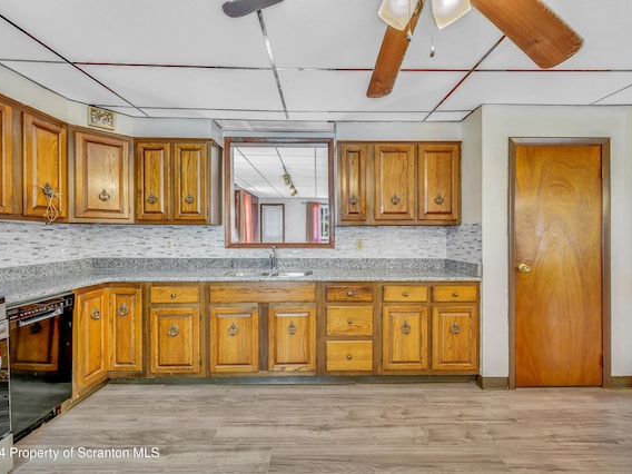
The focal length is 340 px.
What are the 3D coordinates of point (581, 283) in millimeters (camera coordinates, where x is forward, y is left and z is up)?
(2662, -2085, -362)

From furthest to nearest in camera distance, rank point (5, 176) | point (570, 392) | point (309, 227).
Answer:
point (309, 227)
point (570, 392)
point (5, 176)

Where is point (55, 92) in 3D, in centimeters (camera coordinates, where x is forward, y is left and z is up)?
(257, 192, 106)

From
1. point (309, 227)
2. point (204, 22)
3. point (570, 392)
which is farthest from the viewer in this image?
point (309, 227)

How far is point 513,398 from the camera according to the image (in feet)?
8.26

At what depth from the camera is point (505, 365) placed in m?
2.68

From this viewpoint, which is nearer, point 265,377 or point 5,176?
point 5,176

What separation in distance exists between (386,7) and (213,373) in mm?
2671

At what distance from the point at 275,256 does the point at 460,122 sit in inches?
82.5

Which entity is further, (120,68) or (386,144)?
(386,144)

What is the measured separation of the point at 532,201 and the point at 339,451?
2272 millimetres

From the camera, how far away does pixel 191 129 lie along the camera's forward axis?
3.08 meters

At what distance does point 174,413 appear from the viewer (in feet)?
7.72

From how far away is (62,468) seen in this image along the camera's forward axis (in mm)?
1824

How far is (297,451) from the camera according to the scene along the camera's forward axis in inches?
76.5

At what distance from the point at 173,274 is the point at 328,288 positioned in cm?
135

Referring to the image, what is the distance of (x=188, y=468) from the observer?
1.81m

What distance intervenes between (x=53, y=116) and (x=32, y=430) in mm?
2109

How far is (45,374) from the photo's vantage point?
6.96ft

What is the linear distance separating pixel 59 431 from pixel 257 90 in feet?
8.33

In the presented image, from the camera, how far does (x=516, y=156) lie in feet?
8.77

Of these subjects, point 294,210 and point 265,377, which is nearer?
point 265,377

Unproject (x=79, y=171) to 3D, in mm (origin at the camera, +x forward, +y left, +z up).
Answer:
(2674, 1816, 501)
